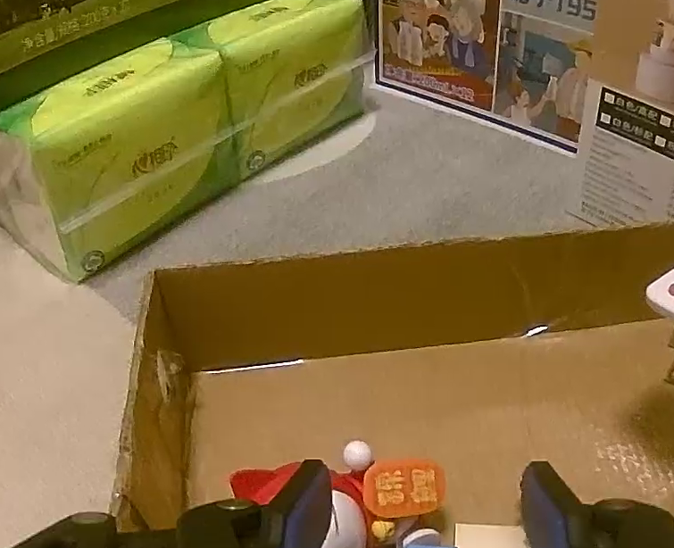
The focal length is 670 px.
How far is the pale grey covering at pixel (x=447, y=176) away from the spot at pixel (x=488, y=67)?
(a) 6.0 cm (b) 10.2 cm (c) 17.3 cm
(b)

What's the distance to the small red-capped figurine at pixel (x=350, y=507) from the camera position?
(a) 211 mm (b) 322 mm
(a)

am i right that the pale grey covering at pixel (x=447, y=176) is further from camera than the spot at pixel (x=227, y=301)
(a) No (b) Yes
(b)

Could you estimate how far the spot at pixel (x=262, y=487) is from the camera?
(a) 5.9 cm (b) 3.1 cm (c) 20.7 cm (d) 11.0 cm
(c)

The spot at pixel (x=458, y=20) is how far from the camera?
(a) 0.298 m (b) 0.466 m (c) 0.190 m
(b)

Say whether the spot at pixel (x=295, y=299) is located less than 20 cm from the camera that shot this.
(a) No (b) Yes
(a)

